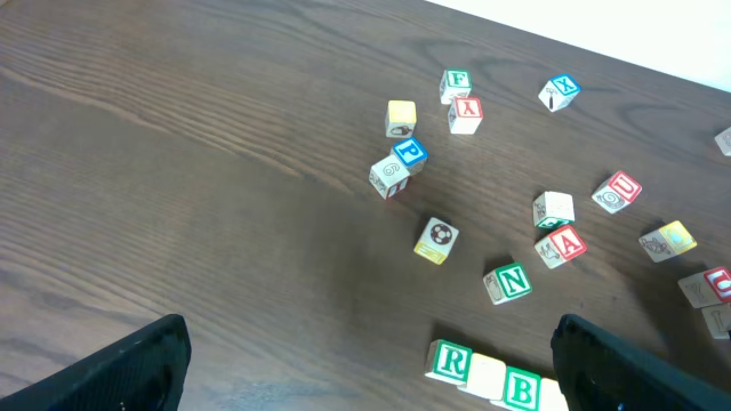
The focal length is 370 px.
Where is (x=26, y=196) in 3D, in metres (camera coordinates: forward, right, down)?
(0.367, -0.341, -0.009)

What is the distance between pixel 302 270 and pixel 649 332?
1.147 feet

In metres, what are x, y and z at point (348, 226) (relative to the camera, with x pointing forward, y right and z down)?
(0.384, -0.020, 0.021)

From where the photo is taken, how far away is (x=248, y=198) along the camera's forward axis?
1.272 ft

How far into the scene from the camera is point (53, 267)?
13.37 inches

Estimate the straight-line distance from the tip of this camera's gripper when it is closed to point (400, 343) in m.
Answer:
0.26

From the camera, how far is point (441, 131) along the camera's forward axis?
448 mm

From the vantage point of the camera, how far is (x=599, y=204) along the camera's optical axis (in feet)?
1.39

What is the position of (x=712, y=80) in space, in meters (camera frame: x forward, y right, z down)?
(0.524, 0.490, -0.179)

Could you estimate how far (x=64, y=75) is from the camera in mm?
435

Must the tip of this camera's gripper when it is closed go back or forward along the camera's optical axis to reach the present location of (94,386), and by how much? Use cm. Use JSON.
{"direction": "back", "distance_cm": 3.0}

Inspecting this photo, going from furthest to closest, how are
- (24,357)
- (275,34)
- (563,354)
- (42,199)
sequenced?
(275,34), (42,199), (24,357), (563,354)

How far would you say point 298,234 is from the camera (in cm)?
37.6

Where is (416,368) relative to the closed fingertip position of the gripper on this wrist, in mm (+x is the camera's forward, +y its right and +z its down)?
(237, 44, 112)

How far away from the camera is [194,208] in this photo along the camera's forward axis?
14.88 inches

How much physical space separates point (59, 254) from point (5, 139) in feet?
0.52

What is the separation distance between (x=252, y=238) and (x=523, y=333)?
0.28 meters

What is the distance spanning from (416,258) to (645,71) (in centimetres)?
45.7

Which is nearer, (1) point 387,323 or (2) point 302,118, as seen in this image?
(1) point 387,323

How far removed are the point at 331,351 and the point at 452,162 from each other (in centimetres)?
24.4

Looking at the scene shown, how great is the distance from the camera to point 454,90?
1.455 feet

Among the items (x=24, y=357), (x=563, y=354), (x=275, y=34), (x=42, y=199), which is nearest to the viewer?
(x=563, y=354)

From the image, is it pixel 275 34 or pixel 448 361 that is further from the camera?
pixel 275 34

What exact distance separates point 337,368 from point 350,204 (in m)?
0.16

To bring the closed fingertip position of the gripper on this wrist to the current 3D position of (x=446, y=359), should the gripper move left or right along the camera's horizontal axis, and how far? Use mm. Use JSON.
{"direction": "right", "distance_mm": 66}

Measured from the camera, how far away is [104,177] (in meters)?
0.38

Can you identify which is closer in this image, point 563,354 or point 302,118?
point 563,354
